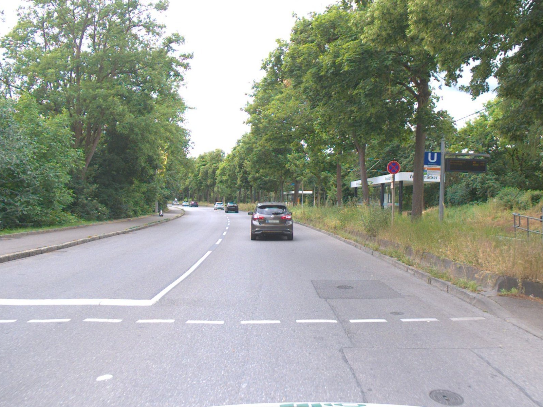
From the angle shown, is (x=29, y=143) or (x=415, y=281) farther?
(x=29, y=143)

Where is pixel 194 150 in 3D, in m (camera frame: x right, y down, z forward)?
(-9.96, -6.51, 71.18)

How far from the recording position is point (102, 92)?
34.4 m

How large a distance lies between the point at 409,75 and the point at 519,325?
1058 centimetres

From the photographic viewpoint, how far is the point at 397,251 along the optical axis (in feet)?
46.8

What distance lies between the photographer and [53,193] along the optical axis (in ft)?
91.2

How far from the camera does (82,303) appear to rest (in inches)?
342

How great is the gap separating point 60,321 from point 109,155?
3152 cm

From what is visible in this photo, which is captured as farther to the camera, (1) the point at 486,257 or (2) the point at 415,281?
(2) the point at 415,281

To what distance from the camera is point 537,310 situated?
7.54m

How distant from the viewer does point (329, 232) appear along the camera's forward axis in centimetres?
2680

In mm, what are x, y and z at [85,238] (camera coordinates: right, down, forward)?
(-7450, 1353, 22315)

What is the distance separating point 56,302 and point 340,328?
484 cm

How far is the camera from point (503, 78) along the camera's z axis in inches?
433

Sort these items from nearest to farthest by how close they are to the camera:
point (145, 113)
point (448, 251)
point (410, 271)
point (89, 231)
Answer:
point (448, 251) < point (410, 271) < point (89, 231) < point (145, 113)

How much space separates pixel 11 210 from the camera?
80.1 feet

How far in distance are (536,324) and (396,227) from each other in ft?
32.7

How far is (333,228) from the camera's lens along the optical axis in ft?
87.3

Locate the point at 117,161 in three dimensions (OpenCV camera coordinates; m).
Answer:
(-10.58, -2.74, 38.11)

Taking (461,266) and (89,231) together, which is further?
(89,231)

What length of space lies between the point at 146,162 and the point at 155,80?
6.77 m

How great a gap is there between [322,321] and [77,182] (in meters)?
29.9

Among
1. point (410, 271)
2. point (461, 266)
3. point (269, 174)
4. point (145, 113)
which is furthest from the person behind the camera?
point (269, 174)
